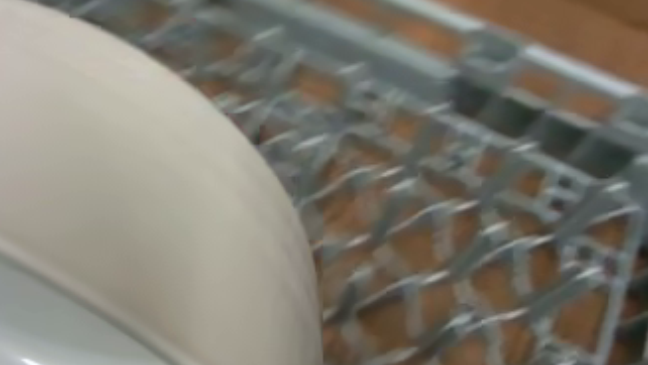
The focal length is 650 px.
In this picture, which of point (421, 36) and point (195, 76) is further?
point (195, 76)

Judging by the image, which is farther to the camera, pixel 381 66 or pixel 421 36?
pixel 381 66

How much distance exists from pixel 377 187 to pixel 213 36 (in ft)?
0.51

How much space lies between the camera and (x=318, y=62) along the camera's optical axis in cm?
44.2

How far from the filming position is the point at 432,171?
423mm

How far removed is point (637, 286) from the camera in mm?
394

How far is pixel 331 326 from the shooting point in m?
0.38

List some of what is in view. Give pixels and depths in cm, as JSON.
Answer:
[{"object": "grey dish rack", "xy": [522, 225], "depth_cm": 41.9}]

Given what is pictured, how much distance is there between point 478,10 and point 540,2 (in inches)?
2.06

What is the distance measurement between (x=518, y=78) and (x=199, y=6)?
0.719ft

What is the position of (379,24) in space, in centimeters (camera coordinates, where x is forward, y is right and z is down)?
(39.4, 3.4, -9.6)

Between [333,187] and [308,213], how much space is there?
24 mm

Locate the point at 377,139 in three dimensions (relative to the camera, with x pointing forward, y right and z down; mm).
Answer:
(427, 35, -28)

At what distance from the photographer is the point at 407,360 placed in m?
0.37

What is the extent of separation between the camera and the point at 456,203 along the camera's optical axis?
41.6 centimetres

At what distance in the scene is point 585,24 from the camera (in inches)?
19.86

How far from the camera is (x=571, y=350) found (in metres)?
0.39
